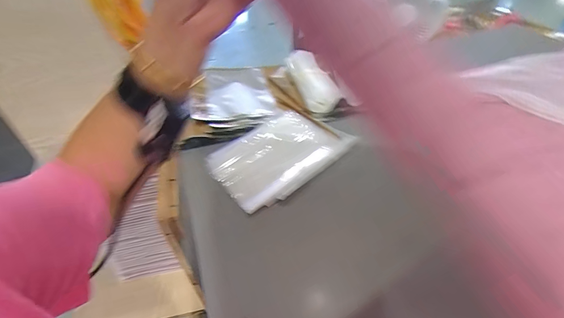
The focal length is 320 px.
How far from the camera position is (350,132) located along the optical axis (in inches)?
28.98

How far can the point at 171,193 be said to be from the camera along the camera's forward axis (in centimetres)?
64.1

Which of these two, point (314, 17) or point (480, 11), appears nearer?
point (314, 17)

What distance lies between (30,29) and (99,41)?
119 mm

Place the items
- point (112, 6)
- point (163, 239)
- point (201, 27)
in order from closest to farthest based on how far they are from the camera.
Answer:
point (201, 27), point (112, 6), point (163, 239)

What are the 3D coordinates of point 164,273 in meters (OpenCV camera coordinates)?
(-0.332, 0.323, 0.904)

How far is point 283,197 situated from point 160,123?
1.156 feet

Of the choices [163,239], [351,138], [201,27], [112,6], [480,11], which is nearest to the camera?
[201,27]

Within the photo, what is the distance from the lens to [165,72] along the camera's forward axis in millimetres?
290

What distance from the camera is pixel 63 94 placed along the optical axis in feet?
2.28

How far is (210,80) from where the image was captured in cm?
86.9

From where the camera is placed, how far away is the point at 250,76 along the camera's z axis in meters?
0.92

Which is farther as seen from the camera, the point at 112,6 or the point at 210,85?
the point at 210,85

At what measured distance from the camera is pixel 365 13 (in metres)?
0.86

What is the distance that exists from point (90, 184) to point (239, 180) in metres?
0.35

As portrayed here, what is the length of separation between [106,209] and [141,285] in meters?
0.62

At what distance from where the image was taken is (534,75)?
797 mm

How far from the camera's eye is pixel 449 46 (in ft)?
5.50

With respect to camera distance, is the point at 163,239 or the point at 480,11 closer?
the point at 163,239

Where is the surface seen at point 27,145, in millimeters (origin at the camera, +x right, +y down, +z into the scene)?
(-585, -32, 735)

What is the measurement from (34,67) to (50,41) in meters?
0.08

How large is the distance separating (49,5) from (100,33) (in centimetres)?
8.3

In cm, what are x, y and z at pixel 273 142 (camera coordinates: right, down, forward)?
(-1.9, -3.6, 70.2)
